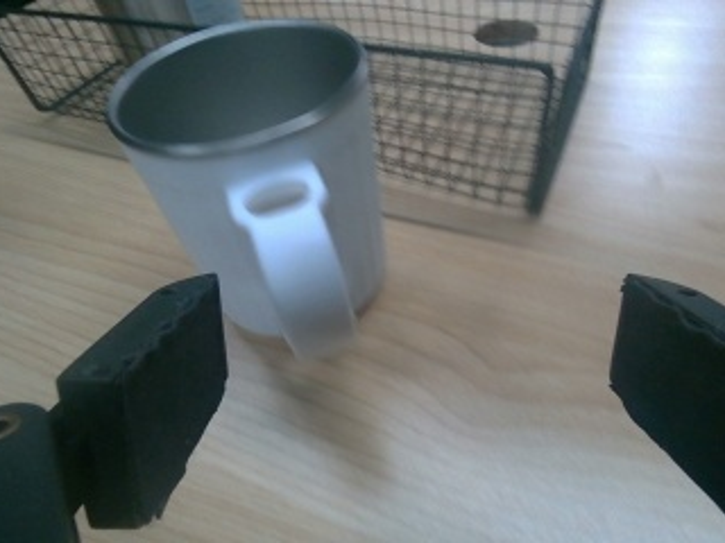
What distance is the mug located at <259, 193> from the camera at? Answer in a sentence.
The camera sees the mug located at <259, 193> at a depth of 14.1 centimeters.
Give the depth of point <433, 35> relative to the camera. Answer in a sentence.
As far as I can tell, point <433, 35> is 39.4 centimeters from the camera.
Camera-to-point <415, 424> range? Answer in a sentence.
Along the camera's viewing axis, point <415, 424> is 18.2 centimeters out.
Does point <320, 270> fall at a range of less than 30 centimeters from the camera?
Yes
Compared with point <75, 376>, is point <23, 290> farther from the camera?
Yes
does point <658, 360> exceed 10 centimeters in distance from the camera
No
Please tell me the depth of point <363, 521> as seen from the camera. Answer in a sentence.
Looking through the camera, point <363, 521> is about 16.2 centimeters away.
